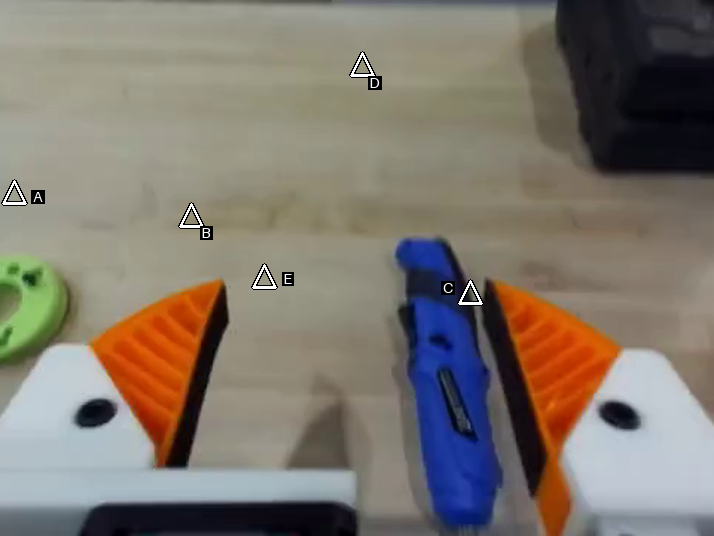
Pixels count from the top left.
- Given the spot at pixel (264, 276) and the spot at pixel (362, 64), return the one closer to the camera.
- the spot at pixel (264, 276)
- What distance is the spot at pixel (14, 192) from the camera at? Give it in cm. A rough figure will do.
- 48 cm
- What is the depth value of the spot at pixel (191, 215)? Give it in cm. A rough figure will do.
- 47 cm
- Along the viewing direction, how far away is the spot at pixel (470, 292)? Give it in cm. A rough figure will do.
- 44 cm
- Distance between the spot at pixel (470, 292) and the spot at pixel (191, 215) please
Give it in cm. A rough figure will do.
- 25 cm
